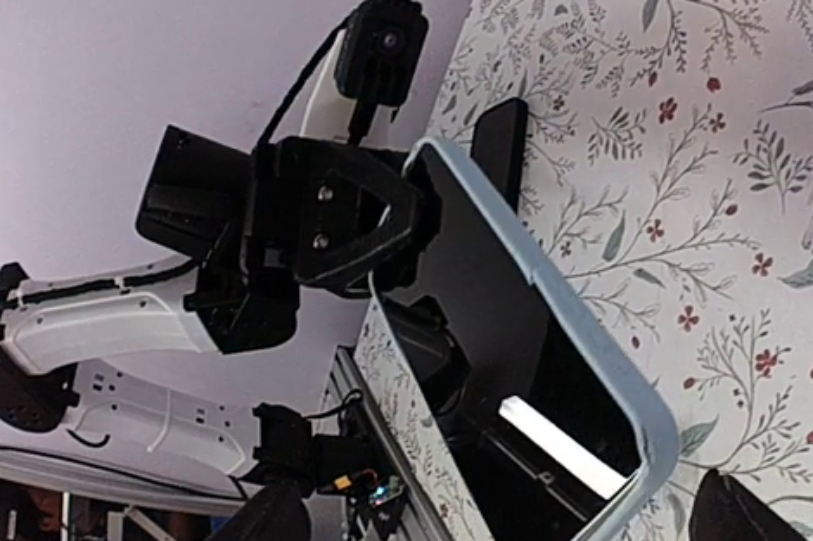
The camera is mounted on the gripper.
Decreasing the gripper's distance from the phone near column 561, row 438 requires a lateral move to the right.
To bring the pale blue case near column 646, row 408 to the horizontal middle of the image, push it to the left.
